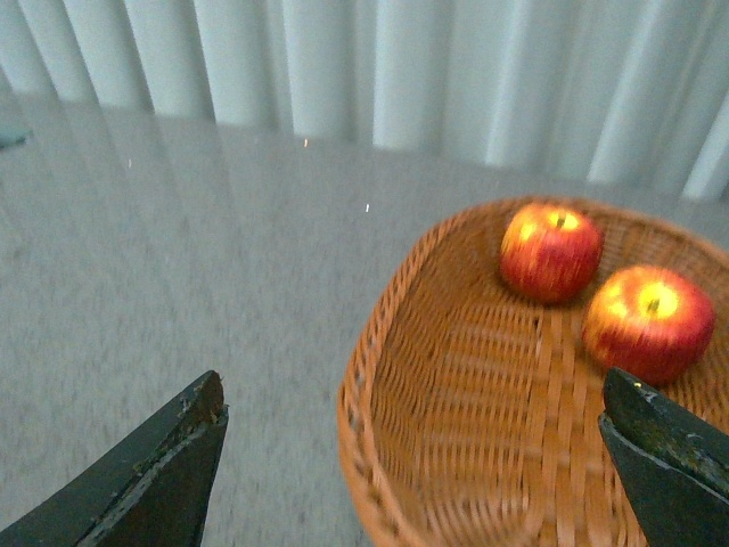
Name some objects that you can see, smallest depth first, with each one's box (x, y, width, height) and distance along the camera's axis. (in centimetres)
red apple: [582, 266, 133, 119], 26.1 cm
brown wicker basket: [337, 196, 392, 351], 28.7 cm
red apple: [500, 203, 104, 100], 31.7 cm

